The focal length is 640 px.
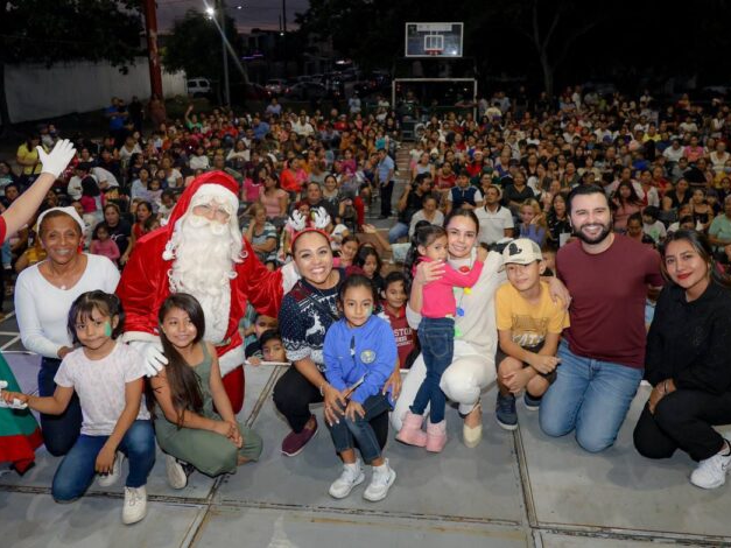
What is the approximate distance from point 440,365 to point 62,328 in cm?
226

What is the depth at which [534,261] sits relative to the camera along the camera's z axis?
12.0ft

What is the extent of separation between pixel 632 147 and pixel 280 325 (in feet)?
41.6

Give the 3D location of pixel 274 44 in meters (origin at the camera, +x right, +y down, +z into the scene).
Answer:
(-9.77, -24.58, 67.93)

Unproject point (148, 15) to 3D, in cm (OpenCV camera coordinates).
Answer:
(-777, -925, 2257)

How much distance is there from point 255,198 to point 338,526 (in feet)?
28.8

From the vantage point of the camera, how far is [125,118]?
17.2m

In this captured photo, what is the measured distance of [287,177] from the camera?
38.1 feet

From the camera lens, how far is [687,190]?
1004cm

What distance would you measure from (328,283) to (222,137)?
14663 mm

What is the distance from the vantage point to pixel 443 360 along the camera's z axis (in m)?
3.60

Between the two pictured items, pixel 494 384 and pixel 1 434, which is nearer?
pixel 1 434

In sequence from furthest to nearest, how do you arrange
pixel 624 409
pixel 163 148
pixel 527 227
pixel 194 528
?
1. pixel 163 148
2. pixel 527 227
3. pixel 624 409
4. pixel 194 528

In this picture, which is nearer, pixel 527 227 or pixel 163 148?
pixel 527 227

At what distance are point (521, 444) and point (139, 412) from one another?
7.33 feet

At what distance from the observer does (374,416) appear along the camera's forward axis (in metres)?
3.55

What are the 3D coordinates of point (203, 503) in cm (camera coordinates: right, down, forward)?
(-86, 122, 336)

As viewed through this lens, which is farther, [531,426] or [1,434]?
[531,426]

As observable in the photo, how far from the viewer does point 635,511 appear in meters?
3.24

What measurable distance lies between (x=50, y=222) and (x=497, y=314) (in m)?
2.70

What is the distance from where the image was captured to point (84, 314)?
10.4 feet

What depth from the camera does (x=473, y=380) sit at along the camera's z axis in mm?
3608

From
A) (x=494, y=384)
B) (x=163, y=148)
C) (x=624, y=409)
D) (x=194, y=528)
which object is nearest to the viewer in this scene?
(x=194, y=528)
